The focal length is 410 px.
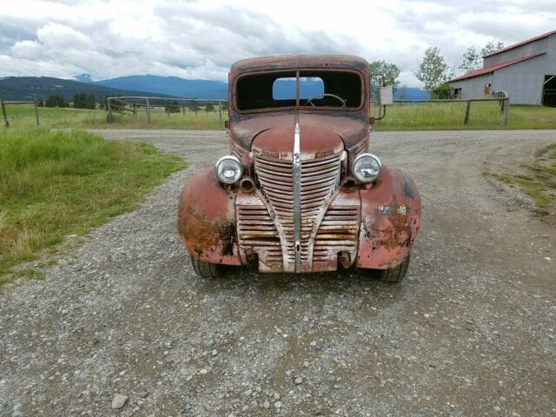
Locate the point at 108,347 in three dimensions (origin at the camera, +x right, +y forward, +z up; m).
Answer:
(-1.21, 2.96, -1.00)

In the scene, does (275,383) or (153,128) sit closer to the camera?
(275,383)

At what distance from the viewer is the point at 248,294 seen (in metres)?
3.64

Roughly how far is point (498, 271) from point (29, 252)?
16.2ft

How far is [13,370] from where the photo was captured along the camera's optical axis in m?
2.74

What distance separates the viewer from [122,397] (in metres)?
2.47

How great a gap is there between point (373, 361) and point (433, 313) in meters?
0.86

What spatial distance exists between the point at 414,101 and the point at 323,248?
1677 cm

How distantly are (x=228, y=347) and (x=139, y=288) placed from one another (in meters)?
1.32

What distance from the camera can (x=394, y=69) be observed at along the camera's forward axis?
58.4m

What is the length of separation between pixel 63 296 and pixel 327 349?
242 centimetres

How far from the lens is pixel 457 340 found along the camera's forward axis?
117 inches

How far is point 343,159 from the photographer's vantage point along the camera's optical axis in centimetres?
350

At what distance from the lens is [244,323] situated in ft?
10.6

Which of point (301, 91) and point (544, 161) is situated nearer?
point (301, 91)

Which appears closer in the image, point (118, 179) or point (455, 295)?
point (455, 295)

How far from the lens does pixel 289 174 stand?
3.29 m

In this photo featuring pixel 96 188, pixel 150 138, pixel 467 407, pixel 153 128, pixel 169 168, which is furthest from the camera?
pixel 153 128

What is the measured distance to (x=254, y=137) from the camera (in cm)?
371

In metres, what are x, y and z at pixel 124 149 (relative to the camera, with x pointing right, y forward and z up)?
(-3.97, 10.73, 1.52)

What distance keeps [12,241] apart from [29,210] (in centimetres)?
124

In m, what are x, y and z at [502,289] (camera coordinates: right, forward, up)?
(2.02, 3.72, -0.73)

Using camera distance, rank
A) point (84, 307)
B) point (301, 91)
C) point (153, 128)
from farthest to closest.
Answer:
point (153, 128) → point (301, 91) → point (84, 307)
